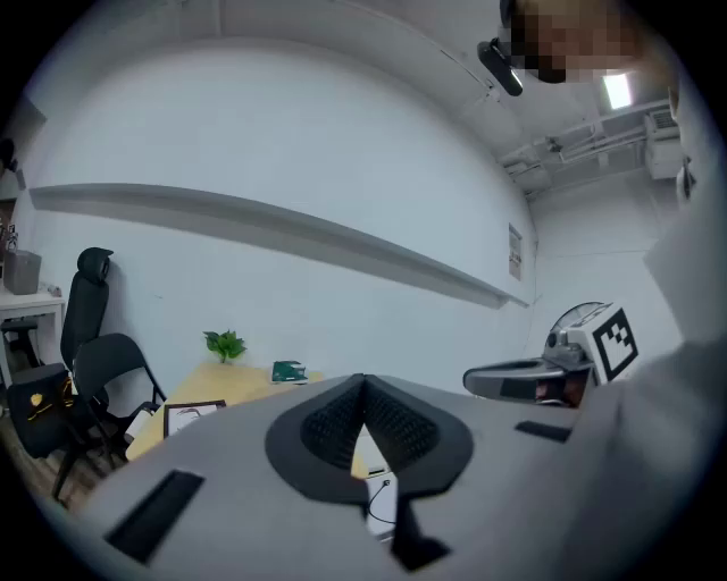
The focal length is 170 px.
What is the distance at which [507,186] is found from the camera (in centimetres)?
157.3

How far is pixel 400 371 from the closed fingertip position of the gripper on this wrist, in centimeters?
112.6

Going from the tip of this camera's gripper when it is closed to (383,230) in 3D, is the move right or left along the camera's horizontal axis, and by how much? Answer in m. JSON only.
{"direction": "right", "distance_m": 0.089}

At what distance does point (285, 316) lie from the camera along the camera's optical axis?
2.654 feet

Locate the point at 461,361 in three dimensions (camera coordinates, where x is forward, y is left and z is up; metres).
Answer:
(1.360, -0.880, -0.646)

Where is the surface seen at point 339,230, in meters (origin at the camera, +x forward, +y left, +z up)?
(0.828, 0.126, 0.297)

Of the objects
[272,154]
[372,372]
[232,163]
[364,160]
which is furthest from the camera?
[372,372]

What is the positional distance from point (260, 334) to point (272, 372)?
0.698 ft

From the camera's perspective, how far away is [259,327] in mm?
757

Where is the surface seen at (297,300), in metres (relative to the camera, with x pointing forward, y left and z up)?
(0.831, 0.338, -0.051)

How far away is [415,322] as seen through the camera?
1128mm

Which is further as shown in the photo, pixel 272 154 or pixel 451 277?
pixel 451 277

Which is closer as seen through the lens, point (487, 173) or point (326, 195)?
point (326, 195)

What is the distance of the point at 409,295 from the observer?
1.10 meters

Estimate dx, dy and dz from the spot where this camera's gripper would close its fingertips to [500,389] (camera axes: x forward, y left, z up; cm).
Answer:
(2.0, -12.8, -4.7)

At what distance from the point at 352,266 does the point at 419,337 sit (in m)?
0.68

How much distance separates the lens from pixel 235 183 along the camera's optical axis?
1.824ft

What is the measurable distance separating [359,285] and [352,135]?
86.9cm

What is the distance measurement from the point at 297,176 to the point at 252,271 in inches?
19.44

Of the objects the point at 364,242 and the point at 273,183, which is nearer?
the point at 273,183

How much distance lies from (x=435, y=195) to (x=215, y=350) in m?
1.52

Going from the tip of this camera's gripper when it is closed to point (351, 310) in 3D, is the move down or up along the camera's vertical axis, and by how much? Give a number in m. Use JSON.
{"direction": "down", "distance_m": 0.060}

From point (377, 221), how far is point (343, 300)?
0.45 m

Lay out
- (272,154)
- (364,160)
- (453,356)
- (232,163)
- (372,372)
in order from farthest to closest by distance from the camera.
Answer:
(453,356) → (372,372) → (364,160) → (272,154) → (232,163)

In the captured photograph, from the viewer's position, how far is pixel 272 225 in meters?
0.77

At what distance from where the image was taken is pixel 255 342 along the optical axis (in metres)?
0.75

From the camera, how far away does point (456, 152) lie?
114.6cm
